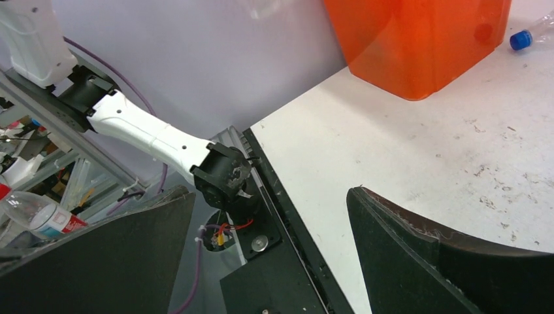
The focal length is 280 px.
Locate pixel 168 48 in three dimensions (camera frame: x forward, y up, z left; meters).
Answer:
(0.594, 0.228, 0.224)

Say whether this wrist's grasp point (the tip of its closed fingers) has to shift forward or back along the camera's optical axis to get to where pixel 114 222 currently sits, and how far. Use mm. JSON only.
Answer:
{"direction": "back", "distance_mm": 59}

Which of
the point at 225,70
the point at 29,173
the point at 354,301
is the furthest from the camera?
the point at 29,173

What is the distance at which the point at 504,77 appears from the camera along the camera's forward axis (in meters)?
0.493

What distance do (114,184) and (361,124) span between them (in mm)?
708

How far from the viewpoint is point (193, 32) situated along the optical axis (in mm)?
594

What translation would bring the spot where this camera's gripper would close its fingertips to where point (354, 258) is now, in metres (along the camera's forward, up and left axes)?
(0.249, -0.125, -0.115)

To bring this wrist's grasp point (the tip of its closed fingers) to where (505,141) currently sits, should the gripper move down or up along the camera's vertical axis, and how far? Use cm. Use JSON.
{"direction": "up", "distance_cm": 4.0}

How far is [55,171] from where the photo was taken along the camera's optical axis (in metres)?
1.084

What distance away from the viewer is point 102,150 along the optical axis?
65.6cm

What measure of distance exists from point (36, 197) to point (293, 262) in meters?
0.560

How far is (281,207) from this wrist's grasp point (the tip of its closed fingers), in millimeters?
385

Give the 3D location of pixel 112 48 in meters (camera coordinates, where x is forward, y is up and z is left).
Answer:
(0.560, 0.215, 0.324)

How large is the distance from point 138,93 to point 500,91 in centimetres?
70.0

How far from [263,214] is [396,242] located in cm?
42.8

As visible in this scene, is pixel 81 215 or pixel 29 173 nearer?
pixel 81 215

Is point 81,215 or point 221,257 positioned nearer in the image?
point 221,257

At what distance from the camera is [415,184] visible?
1.418 ft

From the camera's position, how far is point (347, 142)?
550 millimetres

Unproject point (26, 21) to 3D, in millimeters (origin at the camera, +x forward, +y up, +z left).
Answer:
(314, 151, 279)

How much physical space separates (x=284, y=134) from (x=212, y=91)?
20.4 cm

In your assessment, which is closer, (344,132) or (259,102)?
(344,132)

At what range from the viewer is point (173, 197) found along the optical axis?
123mm

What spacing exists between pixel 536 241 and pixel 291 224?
0.320 meters

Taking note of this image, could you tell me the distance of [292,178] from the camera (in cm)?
55.0

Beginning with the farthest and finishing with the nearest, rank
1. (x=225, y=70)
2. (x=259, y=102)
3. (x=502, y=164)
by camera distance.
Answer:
(x=259, y=102) → (x=225, y=70) → (x=502, y=164)

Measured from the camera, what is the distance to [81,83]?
42.2 cm
